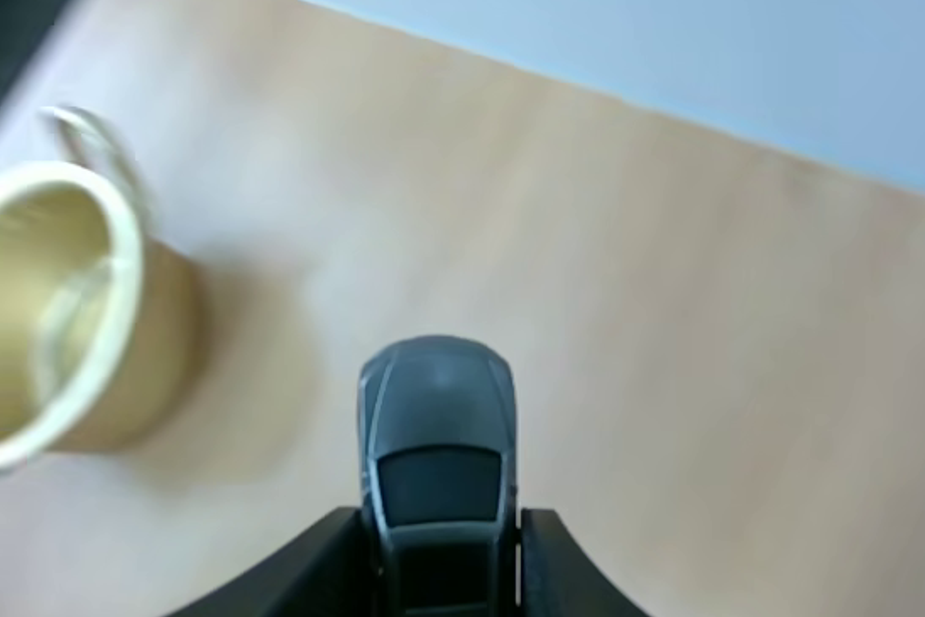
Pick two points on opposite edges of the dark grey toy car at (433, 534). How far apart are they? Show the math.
Actual size ≈ 2.3 cm
Edges: (371, 537), (516, 532)
Size in the image = √((516 - 371)² + (537 - 532)²) = 145 px
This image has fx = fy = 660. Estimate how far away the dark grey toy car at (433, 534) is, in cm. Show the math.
Distance = focal length · actual size / size in the image = 660 · 2.3 / 145 = 10.5 cm
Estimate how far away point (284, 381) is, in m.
0.352
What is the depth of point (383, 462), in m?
0.105
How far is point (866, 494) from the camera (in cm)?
24.6
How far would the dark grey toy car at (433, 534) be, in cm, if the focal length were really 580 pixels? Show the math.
Distance = focal length · actual size / size in the image = 580 · 2.3 / 145 = 9.2 cm
